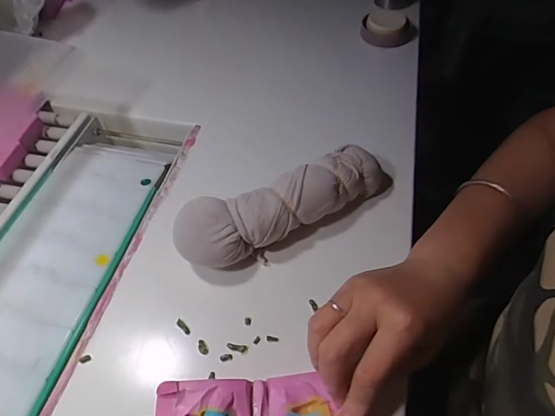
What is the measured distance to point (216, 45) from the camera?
69.4cm

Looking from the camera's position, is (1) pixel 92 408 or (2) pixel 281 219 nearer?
(2) pixel 281 219

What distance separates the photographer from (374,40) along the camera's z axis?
58.7 centimetres

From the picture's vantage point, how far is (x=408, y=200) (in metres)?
0.429

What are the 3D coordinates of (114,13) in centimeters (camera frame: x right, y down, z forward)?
(-26.0, -31.1, 65.6)

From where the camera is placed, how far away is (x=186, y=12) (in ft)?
2.202

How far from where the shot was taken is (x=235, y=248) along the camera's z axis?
1.134 ft

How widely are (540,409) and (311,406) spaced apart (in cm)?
14.1

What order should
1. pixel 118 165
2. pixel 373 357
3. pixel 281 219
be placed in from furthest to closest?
pixel 118 165, pixel 281 219, pixel 373 357

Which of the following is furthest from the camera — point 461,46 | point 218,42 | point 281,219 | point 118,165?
point 461,46

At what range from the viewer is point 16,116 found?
0.465 metres

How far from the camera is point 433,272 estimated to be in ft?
1.016

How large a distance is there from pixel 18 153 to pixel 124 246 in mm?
180

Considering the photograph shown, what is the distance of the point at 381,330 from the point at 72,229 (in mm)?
297

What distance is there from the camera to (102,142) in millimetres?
498

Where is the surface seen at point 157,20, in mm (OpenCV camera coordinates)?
(-196, -305, 667)

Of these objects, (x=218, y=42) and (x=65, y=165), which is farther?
(x=218, y=42)

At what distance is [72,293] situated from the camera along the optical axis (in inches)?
13.91

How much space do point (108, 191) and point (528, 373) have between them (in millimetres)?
384

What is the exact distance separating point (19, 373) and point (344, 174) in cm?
31.4

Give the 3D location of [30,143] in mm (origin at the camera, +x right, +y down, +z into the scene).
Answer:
(-278, -72, 461)

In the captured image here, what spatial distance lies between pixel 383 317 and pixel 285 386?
92 millimetres

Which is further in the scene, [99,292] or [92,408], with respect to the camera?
[92,408]
